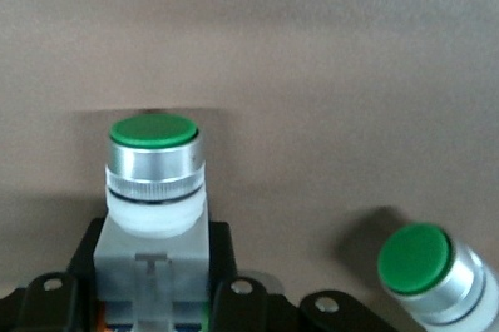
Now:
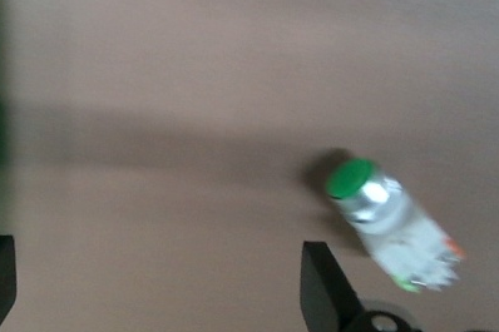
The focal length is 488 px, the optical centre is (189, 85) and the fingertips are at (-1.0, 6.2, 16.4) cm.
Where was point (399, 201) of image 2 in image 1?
[487, 286]
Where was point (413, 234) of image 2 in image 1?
out of view
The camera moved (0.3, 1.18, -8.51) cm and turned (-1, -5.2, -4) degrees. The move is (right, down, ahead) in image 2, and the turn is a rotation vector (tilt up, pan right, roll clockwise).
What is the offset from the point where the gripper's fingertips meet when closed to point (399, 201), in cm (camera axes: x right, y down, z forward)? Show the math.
In image 1: (487, 286)
Lens distortion: small
Without the rotation = (487, 286) rotated by (1, 5.2, 4) degrees = (533, 311)
Disparity in x = 533 - 399 = 134 px
Pixels from centre = 533 - 189 = 344 px
Depth = (focal length * move right - pixels from centre * move ahead) / disparity = (488 * 0.3 - 344 * (-8.51)) / 134 = (146.4 - (-2927.44)) / 134 = 3073.84 / 134 = 22.9 cm
Right of the camera = (x - centre x) * depth / focal length = (399 - 189) * 22.9 / 488 = 9.9 cm
Down from the camera = (y - centre y) * depth / focal length = (201 - 85) * 22.9 / 488 = 5.4 cm
Offset = (right, down, depth) - fingertips = (9.9, 5.4, 22.9) - (-1.0, 6.2, 16.4) = (10.9, -0.8, 6.5) cm
Is that point where the fingertips would close? no
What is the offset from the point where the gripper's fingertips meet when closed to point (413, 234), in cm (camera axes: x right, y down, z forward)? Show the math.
In image 1: out of view, so can't triangulate
Depth by eye ~ 21.7 cm
Right of the camera = (x - centre x) * depth / focal length = (413 - 189) * 21.7 / 488 = 10.0 cm
Down from the camera = (y - centre y) * depth / focal length = (234 - 85) * 21.7 / 488 = 6.6 cm
Offset = (right, down, depth) - fingertips = (10.0, 6.6, 21.7) - (-1.0, 6.2, 16.4) = (11.0, 0.4, 5.3) cm
Is that point where the fingertips would close? no
